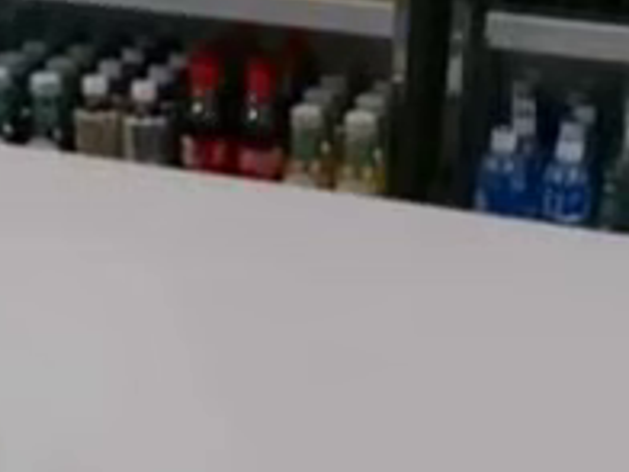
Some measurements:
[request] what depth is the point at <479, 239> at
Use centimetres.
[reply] I'd say 55.5 centimetres.
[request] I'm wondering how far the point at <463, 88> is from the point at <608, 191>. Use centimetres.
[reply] Looks like 22.7 centimetres.
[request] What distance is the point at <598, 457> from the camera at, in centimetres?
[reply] Looks like 39.6 centimetres.
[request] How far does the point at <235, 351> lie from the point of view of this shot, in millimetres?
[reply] Its depth is about 457 millimetres.
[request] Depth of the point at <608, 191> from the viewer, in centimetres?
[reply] About 127.8 centimetres.
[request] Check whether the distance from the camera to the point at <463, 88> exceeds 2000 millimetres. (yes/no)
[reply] No.
